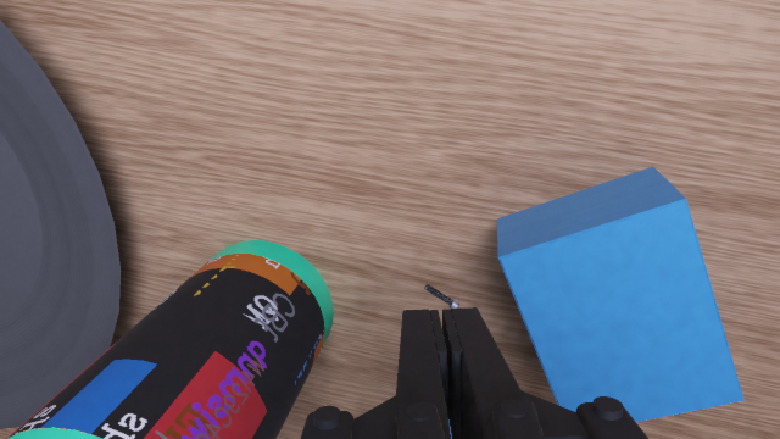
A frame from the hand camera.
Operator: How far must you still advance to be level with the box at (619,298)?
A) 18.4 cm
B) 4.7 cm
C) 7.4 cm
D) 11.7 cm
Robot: B
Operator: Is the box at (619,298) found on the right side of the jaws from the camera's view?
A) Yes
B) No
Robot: A
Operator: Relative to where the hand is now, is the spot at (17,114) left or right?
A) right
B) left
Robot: B
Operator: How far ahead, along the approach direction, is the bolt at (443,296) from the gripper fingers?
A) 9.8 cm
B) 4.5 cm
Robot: A
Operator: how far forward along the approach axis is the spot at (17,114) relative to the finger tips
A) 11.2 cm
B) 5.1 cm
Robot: A
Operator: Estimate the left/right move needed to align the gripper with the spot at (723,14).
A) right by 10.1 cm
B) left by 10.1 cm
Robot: A
